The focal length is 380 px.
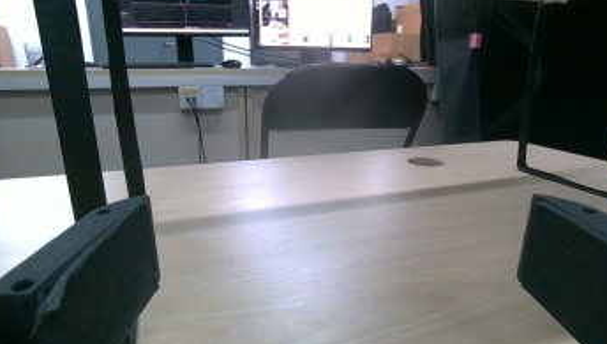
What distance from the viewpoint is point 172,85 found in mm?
1424

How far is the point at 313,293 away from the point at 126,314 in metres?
0.169

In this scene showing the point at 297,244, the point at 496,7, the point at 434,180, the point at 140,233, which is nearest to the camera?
the point at 140,233

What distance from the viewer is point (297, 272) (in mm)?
257

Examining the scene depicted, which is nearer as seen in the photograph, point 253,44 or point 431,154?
point 431,154

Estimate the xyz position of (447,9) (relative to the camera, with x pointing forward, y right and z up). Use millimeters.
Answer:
(1443, 536, 605)

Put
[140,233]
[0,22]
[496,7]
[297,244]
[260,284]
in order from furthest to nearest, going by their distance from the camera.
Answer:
[0,22]
[496,7]
[297,244]
[260,284]
[140,233]

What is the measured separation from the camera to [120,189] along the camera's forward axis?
0.419 m

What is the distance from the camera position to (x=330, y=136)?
1629mm

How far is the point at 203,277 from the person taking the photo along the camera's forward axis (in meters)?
0.250

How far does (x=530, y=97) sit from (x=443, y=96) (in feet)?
3.662

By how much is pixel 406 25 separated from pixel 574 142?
1064 mm

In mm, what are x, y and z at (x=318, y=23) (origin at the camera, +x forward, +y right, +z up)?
(1839, 71, 703)

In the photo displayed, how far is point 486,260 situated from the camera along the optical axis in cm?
27.4

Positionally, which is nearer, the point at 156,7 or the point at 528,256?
the point at 528,256

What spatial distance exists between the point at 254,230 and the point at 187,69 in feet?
4.222

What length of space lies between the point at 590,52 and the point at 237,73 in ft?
4.030

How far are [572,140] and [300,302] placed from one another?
58.00 inches

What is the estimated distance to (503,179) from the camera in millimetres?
464

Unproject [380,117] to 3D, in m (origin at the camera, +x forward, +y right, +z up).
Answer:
(1.032, 0.205, 0.146)

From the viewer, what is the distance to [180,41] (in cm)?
180.7

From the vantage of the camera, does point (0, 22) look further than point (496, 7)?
Yes

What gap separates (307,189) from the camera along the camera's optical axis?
0.423m
